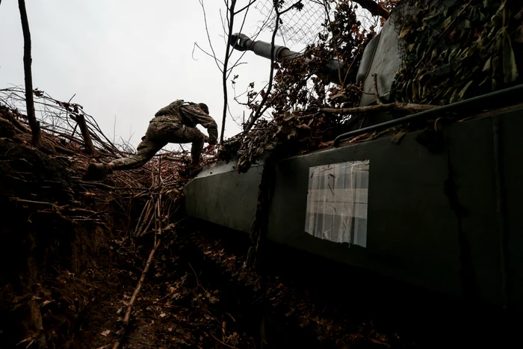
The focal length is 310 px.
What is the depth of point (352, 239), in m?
1.307
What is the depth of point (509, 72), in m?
1.222
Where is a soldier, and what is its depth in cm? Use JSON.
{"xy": [166, 134], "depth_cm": 351.7}
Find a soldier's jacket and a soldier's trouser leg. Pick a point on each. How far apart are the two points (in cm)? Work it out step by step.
Soldier's jacket: at (187, 117), depth ≈ 374.3 cm
Soldier's trouser leg: at (140, 156), depth ≈ 355.3 cm
Gap in the image plane ≈ 69.6 cm
Depth gap = 374.3 − 355.3 = 19.0 cm
Total distance = √(gap in the image plane² + depth gap²) = √(69.6² + 19.0²) = 72.1 cm
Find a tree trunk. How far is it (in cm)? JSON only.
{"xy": [86, 136], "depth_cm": 348.3}
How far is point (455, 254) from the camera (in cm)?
109.2
